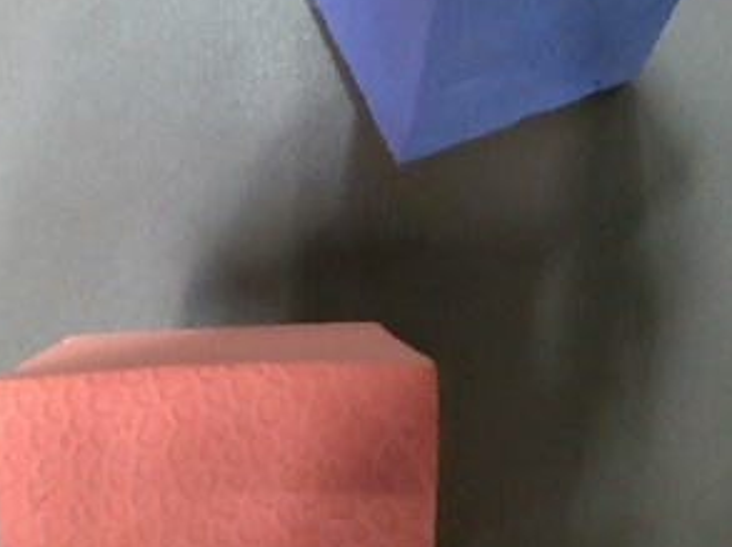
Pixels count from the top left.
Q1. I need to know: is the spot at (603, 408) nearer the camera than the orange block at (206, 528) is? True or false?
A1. False.

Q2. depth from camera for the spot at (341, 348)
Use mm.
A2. 140 mm.

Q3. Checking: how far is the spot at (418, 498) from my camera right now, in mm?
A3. 124 mm.

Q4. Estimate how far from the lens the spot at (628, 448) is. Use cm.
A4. 21.2 cm.

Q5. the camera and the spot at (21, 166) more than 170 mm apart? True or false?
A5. True.

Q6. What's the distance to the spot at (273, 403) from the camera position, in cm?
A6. 12.1 cm.

